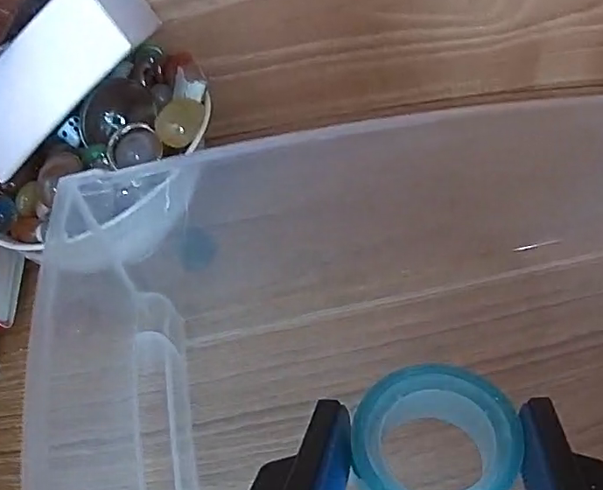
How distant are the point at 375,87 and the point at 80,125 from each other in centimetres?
15.1

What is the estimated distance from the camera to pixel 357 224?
0.605 feet

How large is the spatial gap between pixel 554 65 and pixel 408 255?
164mm

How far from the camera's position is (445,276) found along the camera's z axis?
0.203 metres

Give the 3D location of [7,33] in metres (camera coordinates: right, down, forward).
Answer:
(-0.104, -0.070, 0.153)

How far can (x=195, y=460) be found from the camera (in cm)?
17.2

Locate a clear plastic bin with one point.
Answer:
[348, 169]

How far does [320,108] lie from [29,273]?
170 mm

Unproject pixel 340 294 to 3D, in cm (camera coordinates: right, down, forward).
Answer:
(1.5, 1.9, 20.4)

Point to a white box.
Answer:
(56, 73)

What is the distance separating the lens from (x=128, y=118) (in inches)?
7.89

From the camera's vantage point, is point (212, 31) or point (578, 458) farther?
point (212, 31)

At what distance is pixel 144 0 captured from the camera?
218 mm

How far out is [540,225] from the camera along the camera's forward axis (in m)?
0.199

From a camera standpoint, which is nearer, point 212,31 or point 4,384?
point 4,384

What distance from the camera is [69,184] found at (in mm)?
152

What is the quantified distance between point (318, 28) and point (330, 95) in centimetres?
4.0

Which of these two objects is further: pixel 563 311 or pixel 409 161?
pixel 563 311

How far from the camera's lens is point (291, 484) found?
0.088 m
